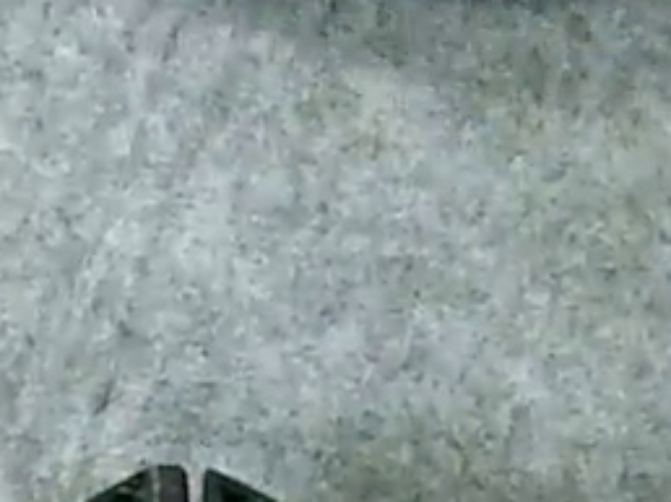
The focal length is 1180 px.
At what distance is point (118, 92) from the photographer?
0.507 ft

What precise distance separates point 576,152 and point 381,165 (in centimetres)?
2.3

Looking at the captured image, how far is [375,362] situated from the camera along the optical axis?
14.3 centimetres

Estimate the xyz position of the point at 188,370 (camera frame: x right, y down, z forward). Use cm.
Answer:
(-1.8, 1.5, 14.5)

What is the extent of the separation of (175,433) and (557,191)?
2.15 inches

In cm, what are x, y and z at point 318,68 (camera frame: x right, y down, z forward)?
(-0.2, -2.3, 15.2)

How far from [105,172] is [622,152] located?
0.064 meters

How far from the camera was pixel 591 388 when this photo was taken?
13.9 cm

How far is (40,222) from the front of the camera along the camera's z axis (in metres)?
0.152

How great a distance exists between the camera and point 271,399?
14.3 centimetres

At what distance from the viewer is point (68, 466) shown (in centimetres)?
14.4

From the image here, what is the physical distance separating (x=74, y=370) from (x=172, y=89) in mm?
39

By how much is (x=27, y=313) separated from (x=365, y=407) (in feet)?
0.148

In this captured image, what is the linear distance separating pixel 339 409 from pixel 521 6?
55 millimetres

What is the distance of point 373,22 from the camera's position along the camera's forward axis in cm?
15.2

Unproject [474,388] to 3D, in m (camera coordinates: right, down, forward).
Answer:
(0.016, 0.016, 0.141)

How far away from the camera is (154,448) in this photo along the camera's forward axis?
0.143 metres

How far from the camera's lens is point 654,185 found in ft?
0.471
